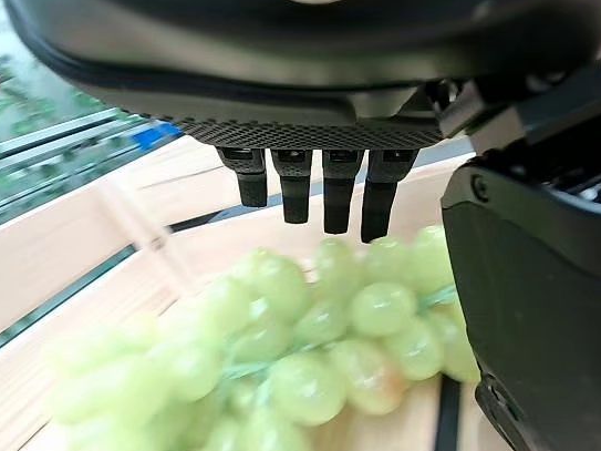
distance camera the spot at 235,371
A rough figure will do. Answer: 12 cm
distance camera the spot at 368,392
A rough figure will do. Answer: 11 cm
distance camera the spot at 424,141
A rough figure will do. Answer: 8 cm
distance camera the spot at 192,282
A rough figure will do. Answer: 31 cm
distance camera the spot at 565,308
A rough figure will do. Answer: 6 cm
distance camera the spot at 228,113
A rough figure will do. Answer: 7 cm
